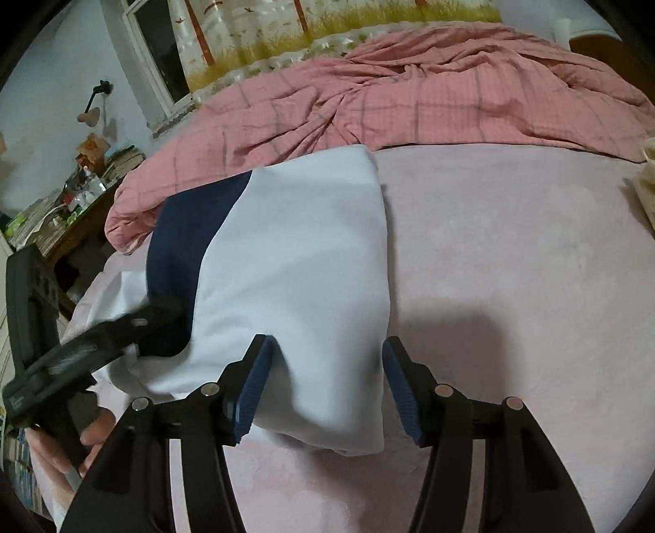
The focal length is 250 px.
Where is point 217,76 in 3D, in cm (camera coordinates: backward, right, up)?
(-71.4, -44.4, 81.8)

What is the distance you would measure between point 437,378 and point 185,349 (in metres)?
0.163

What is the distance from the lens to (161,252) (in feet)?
0.593

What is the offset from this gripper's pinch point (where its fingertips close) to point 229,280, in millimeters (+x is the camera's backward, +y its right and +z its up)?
(-21, -62, 34)

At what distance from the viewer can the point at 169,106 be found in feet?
3.371

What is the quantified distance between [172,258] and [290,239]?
103mm

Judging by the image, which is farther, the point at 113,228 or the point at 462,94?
the point at 113,228

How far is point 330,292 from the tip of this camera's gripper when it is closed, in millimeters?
29

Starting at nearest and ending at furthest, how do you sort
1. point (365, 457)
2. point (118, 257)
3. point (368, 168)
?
1. point (365, 457)
2. point (368, 168)
3. point (118, 257)

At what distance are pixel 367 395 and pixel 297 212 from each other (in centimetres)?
12.9

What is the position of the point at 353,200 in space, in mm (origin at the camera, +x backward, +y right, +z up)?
(-187, 21, 59)

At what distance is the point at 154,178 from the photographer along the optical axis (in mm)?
419

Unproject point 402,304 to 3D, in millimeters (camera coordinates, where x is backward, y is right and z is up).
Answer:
(-177, 55, -20)

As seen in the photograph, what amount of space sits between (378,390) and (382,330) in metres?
0.033

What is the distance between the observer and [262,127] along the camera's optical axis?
434 mm

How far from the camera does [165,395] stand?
14.1cm

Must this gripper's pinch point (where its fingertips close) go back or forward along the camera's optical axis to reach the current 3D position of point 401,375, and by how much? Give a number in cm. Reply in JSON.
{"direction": "back", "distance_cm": 4.4}

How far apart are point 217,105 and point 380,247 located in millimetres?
647

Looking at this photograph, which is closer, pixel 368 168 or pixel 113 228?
pixel 368 168

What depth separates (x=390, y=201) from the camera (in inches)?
10.74

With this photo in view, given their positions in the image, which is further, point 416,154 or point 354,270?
point 416,154

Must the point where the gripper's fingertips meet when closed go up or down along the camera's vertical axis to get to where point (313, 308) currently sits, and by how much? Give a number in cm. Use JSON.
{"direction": "up", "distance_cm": 2.0}

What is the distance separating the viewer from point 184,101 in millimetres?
985

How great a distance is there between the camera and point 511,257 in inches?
6.48

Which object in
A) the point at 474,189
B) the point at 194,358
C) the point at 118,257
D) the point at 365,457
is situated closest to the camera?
the point at 365,457

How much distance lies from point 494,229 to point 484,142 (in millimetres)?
230

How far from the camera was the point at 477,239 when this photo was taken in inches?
7.59
